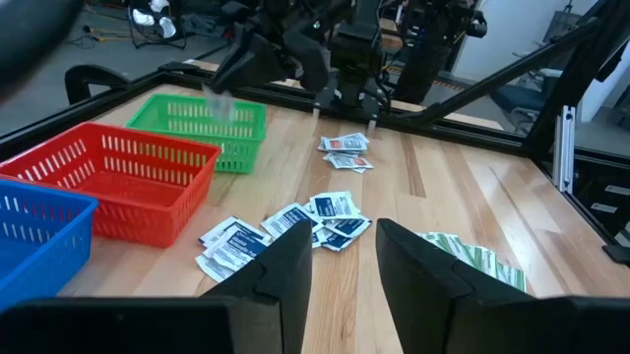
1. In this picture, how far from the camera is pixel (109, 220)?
I'd say 270 mm.
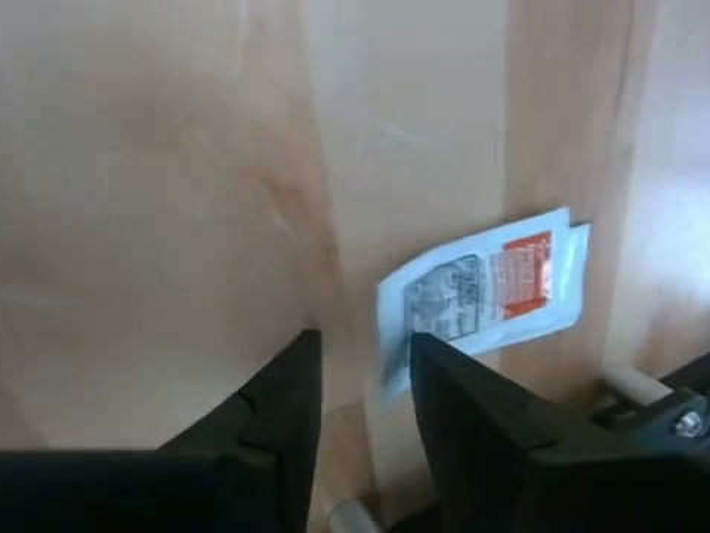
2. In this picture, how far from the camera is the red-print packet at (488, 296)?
I'd say 132 mm.
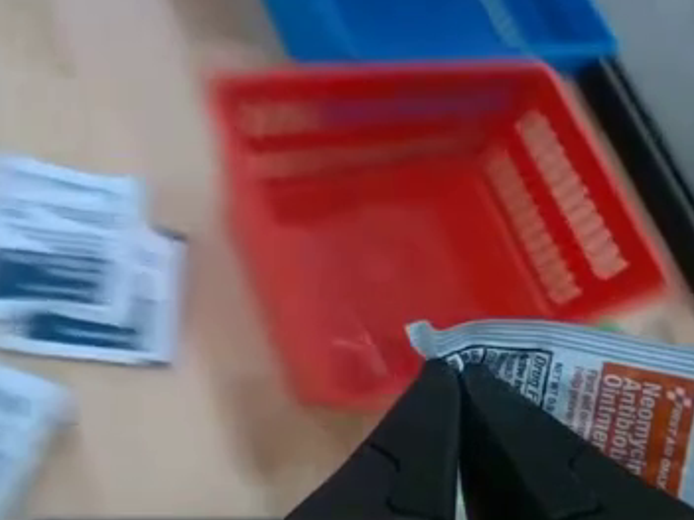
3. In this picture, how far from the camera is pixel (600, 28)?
I'd say 298 mm.
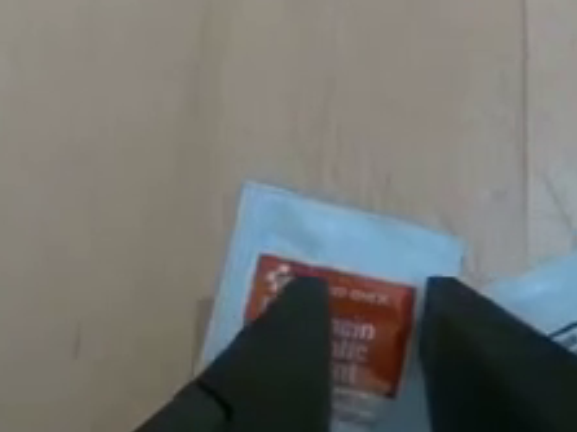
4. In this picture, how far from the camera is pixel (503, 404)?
I'd say 77 mm.
